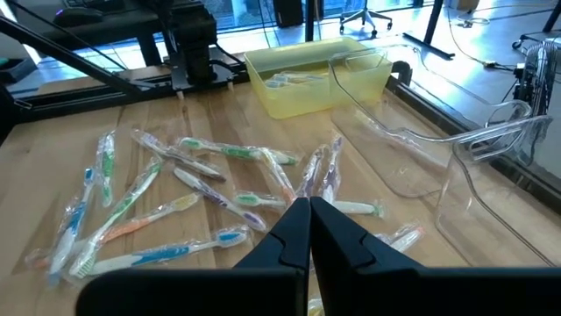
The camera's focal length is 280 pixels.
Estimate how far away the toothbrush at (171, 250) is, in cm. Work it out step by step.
Actual span ~ 16.4 cm
Edges: (92, 268), (246, 235)
Span in the image = sqrt((246 - 92)**2 + (268 - 235)**2) = 157 px
Distance from the camera = focal length * actual span / span in the image = 280 * 16.4 / 157 = 29.2 cm
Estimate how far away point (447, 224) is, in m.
0.336
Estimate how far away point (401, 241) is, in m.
0.311
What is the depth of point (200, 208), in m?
0.362
